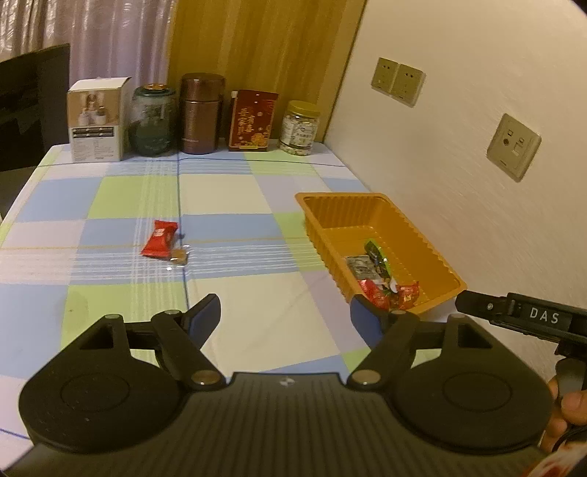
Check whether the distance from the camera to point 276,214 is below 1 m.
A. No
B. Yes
B
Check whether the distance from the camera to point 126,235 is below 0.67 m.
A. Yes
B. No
A
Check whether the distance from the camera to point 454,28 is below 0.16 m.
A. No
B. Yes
A
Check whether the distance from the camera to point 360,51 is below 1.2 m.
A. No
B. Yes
B
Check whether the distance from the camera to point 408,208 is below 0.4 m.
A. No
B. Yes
A
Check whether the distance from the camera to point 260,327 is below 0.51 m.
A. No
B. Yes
B
